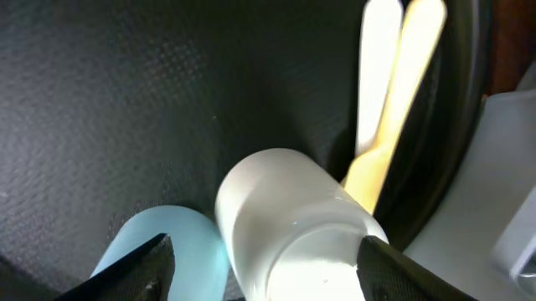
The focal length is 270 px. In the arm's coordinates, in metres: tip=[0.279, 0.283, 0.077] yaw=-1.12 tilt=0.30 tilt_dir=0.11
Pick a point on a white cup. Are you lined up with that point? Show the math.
White cup: pixel (292, 226)
Spot straight below the gripper: (264, 248)
Gap right in the image ≈ 0.009 m
Gap up in the image ≈ 0.010 m
Image right, in the arm's axes = (cos(yaw), sin(yaw)) = (cos(-1.12), sin(-1.12)) = (0.436, -0.900)
Image up, in the arm's axes = (-sin(yaw), cos(yaw)) = (0.900, 0.436)
Move = gap right × image right + gap up × image up = 0.009 × (0.436, -0.900) + 0.010 × (0.900, 0.436) = (0.013, -0.004) m
Goal = tip + move = (0.279, 0.283) + (0.013, -0.004) = (0.292, 0.279) m
Length of the move = √(0.013² + (-0.004)²) = 0.014 m
Lined up (within 0.02 m)? 0.014 < 0.02, so yes
